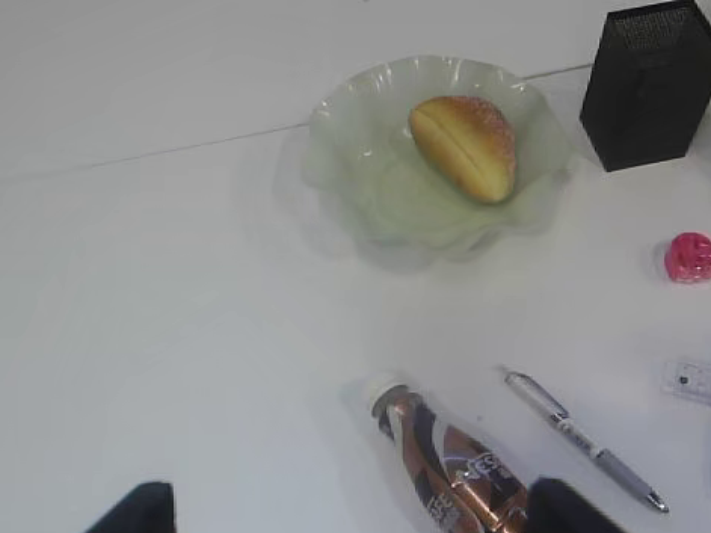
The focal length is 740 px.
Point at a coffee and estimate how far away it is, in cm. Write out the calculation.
Location: (455, 483)
Opposite edges: (426, 508), (495, 454)
Apparent span = √((495 − 426)² + (508 − 454)²) = 88 px
Physical span ≈ 5.6 cm
Depth = focal length × physical span / apparent span = 740 × 5.6 / 88 = 47.1 cm
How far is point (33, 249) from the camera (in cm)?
65.8
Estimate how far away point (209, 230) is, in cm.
65.2
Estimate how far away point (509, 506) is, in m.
0.45
